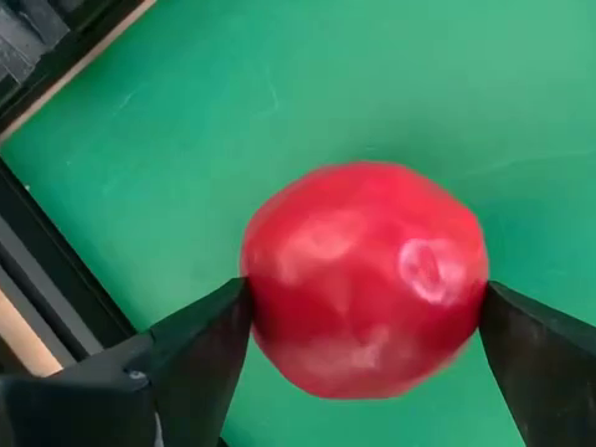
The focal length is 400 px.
From this photo, how wide is the red fruit at pixel (363,256)?
Answer: 5.8 cm
In this picture, how far from the camera is the red fruit at pixel (363,256)?
Answer: 9.0 cm
